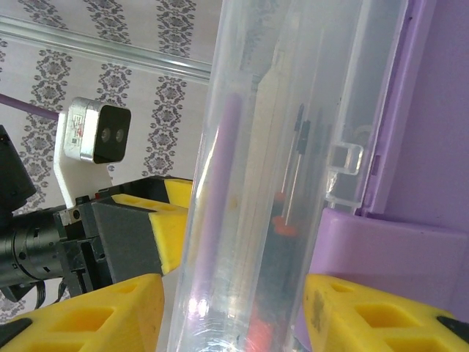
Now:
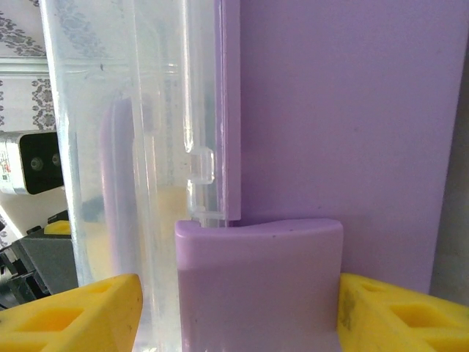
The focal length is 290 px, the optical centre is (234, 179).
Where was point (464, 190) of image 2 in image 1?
out of view
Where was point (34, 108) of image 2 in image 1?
[36, 77]
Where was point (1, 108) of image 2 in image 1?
[0, 69]
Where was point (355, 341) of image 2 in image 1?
on the gripper
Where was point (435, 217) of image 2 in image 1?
out of view
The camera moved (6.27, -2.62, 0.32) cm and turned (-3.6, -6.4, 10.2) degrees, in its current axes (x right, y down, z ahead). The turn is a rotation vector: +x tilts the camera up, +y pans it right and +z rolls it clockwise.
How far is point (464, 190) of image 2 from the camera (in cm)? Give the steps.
In image 1: out of view, so can't triangulate
Depth by eye ≈ 10.5 cm
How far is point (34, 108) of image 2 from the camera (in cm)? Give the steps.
In image 1: (36, 77)
Lens distortion: small
With the camera's turn undone = (36, 77) rotated by (3.6, 6.4, -10.2) degrees = (62, 96)
Shift in x = 62 - 34 = 28 px
Pixels from centre = 62 - 234 = -172 px
Depth = (focal length · move right - pixels from centre · move ahead) / shift = (290 · 6.27 - (-172) · 0.32) / 28 = (1818.3 - (-55.04)) / 28 = 1873.34 / 28 = 66.9 cm
